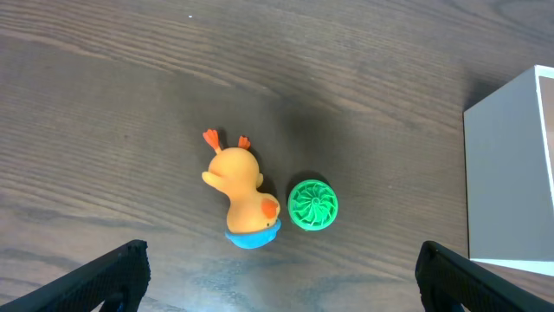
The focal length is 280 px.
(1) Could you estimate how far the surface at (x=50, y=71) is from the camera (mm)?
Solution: 339 millimetres.
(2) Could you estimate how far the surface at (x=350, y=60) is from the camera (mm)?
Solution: 380 millimetres.
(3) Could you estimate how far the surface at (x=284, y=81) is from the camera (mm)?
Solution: 361 millimetres.
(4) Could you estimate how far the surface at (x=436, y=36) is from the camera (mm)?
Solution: 406 millimetres.
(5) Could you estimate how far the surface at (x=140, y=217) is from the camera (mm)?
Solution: 294 millimetres.
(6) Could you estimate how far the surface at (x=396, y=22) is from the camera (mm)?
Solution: 408 millimetres.
